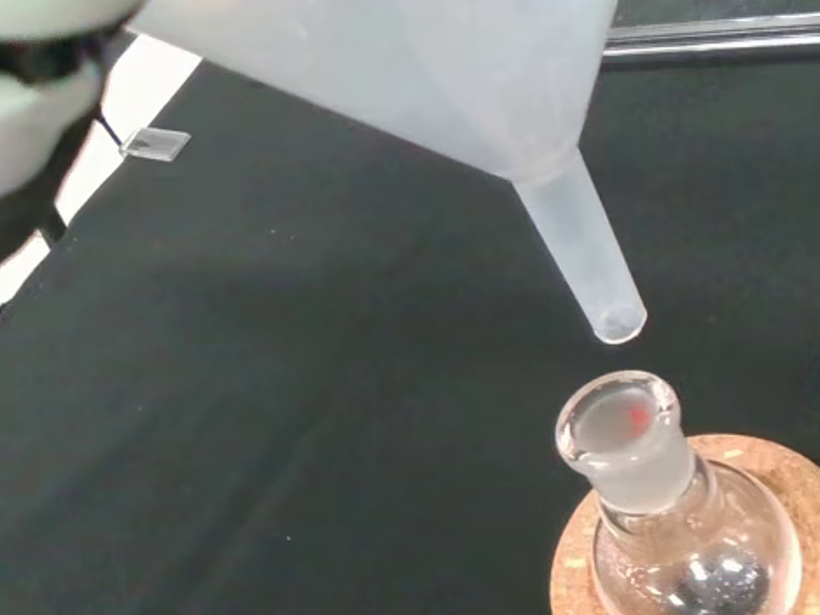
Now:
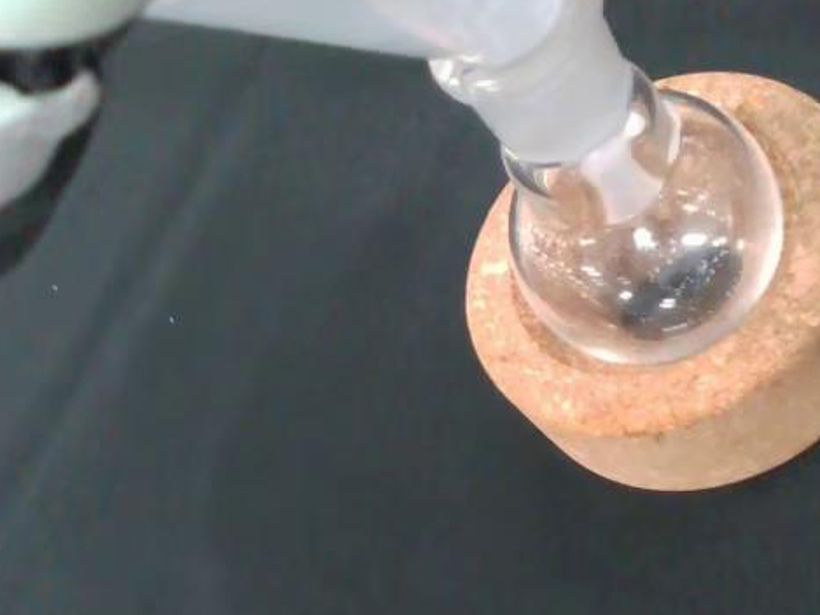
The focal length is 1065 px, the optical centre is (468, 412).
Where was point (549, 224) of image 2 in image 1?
[626, 551]
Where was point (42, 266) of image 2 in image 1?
[176, 472]
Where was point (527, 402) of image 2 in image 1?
out of view
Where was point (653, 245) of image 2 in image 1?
[700, 575]
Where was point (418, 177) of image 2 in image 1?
[507, 452]
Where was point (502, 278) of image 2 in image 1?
[581, 572]
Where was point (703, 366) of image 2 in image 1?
out of view
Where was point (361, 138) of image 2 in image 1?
[461, 410]
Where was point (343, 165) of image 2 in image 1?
[444, 430]
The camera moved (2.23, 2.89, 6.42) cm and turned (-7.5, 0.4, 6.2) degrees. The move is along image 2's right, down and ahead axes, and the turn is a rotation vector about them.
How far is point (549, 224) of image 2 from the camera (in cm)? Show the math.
Match in image 1: (626, 551)
Lens distortion: small
Without the rotation = (626, 551) rotated by (7.5, -0.4, -6.2) degrees = (624, 394)
Parallax in y = 394 - 224 = 170 px
Pixels from centre = 394 - 412 = -18 px
Depth = (focal length · move down - pixels from centre · move ahead) / parallax = (1065 · 2.89 - (-18) · 6.42) / 170 = (3077.85 - (-115.56)) / 170 = 3193.41 / 170 = 18.8 cm
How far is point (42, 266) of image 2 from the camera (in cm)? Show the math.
Match in image 1: (176, 472)
Lens distortion: small
Without the rotation = (176, 472) rotated by (7.5, -0.4, -6.2) degrees = (169, 364)
Parallax in x = 169 - 42 = 127 px
Pixels from centre = 169 - 468 = -299 px
Depth = (focal length · move right - pixels from centre · move ahead) / parallax = (1065 · 2.23 - (-299) · 6.42) / 127 = (2374.95 - (-1919.58)) / 127 = 4294.53 / 127 = 33.8 cm
